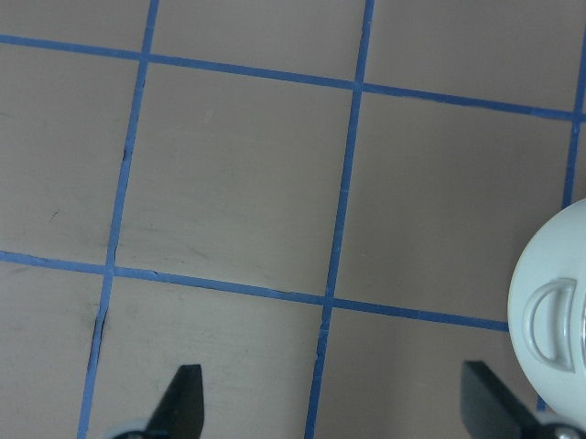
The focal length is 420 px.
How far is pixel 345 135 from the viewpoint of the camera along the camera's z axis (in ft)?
1.532

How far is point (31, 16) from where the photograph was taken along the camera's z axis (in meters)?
0.477

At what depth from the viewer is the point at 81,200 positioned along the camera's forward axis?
0.466 m

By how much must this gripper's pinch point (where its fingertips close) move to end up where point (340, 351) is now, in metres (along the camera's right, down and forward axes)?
(0.034, 0.084, 0.295)

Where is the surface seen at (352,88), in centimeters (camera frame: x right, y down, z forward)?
(6.1, -14.5, 47.0)

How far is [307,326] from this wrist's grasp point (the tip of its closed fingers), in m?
0.302

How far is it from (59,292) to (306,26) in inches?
15.72

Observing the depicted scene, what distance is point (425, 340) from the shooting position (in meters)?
0.455

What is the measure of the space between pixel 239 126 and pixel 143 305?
0.222 metres

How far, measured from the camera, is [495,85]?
1.535 ft

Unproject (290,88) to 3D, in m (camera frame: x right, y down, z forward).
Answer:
(-0.007, -0.145, 0.470)

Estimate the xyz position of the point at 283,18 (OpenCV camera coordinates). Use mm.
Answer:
(-15, -224, 474)

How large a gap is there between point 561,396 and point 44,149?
0.570 meters

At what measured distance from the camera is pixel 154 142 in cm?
46.8

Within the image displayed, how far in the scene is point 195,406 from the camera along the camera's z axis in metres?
0.136

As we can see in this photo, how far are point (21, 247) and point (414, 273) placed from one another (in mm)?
430

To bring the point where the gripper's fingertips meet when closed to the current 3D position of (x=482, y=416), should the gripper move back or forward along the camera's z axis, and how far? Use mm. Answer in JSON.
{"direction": "back", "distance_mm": 32}

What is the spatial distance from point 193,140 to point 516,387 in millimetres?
440

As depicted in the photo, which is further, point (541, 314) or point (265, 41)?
point (265, 41)

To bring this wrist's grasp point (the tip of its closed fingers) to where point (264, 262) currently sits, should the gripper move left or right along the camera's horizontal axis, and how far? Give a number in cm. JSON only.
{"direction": "left", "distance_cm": 4.8}

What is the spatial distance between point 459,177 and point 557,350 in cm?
19.7

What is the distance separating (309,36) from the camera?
1.551 ft

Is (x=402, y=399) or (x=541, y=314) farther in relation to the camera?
(x=402, y=399)

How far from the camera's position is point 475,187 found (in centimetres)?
46.3
